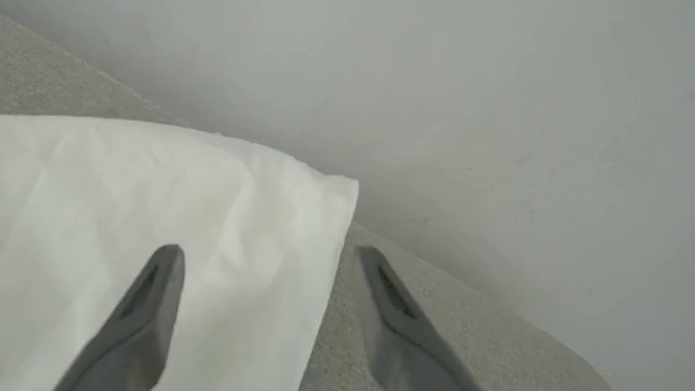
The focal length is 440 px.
<question>How far is point (x=567, y=35) from where the picture was taken? Measure in millimetres. A rough figure will do. Return JSON.</question>
<answer>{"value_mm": 261}</answer>
<question>how far past point (x=259, y=370) is point (x=220, y=39), depth-wise
Measure in millimetres. A rough figure will do. Return JSON.</question>
<answer>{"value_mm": 113}</answer>
<question>How far is the wall at (x=506, y=13) from point (x=391, y=18)? Measure in millimetres. A rough figure will do. Return JSON.</question>
<answer>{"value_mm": 61}</answer>
<question>Which of point (x=673, y=207) and the wall at (x=506, y=13) is at the greater distance from the camera? Return JSON.</question>
<answer>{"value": "point (x=673, y=207)"}</answer>
<question>Camera distance of point (x=480, y=178)? Measure in millimetres. A rough figure will do. Return JSON.</question>
<answer>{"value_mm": 357}</answer>
<question>I'd like the distance from the camera to point (x=391, y=18). Measure in millimetres. A rough figure will do. Return JSON.</question>
<answer>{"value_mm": 267}</answer>
<question>How far would I have to move to get from point (x=259, y=370) to point (x=567, y=35) in a straight line? Measure in millimetres. A rough figure will do. Return JSON.</question>
<answer>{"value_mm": 236}</answer>
<question>So how far away from us is point (x=202, y=271) in this picture? Measure in millimetres. A rough figure will do. Return JSON.</question>
<answer>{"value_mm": 187}</answer>
